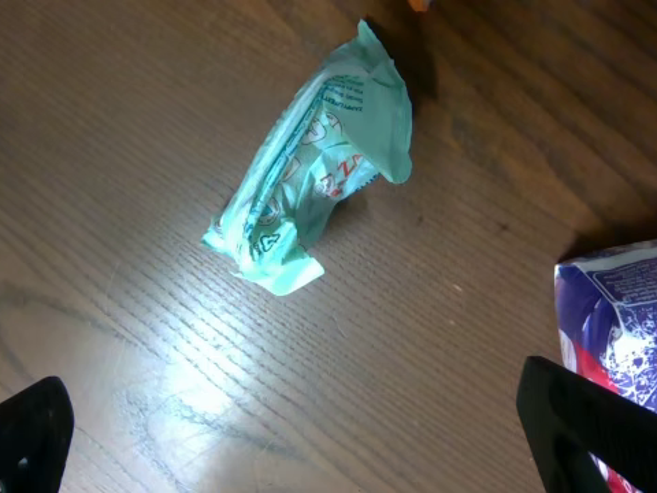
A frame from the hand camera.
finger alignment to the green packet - Right 8mm, then up 19mm
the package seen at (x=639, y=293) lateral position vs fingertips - Right 130mm
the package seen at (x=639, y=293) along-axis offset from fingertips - 68mm
